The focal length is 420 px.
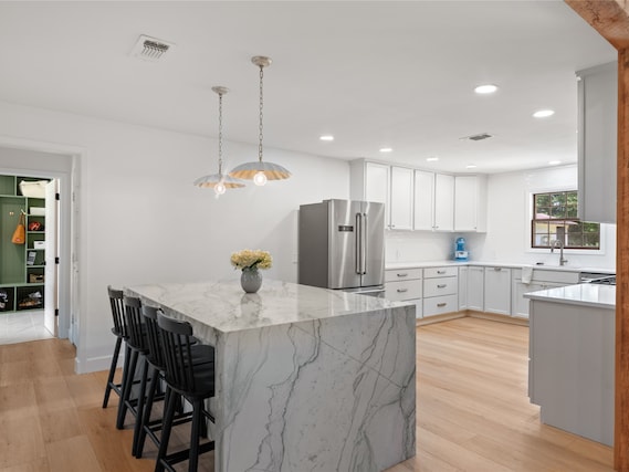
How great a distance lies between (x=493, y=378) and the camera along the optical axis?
3.74m

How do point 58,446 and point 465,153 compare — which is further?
point 465,153

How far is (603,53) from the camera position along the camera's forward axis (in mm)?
2490

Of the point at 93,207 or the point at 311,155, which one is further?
the point at 311,155

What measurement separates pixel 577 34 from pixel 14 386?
15.7 feet

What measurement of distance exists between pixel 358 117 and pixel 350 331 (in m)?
2.34

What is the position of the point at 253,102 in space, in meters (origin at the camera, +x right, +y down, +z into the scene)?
(-0.51, -1.11, 3.47)

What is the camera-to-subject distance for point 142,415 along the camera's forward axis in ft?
8.16

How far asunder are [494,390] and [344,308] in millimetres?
1954

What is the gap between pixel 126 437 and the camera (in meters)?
2.65

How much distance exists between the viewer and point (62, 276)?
5052 millimetres

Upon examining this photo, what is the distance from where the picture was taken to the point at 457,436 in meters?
2.67

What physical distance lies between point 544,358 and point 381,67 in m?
2.27

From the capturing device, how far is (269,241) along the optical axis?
16.8ft

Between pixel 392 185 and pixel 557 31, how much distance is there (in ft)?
12.8

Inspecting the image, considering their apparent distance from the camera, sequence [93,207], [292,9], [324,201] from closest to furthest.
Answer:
1. [292,9]
2. [93,207]
3. [324,201]

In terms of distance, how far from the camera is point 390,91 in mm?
3178

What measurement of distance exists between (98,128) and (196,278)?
1774mm

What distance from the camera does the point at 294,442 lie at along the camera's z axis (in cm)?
198

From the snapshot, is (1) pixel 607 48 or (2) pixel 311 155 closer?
(1) pixel 607 48

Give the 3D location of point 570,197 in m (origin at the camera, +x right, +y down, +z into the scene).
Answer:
(3.78, -0.57, 6.10)

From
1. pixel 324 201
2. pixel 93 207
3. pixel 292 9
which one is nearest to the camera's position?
pixel 292 9

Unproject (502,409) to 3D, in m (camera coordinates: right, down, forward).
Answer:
(1.39, 1.29, 3.07)
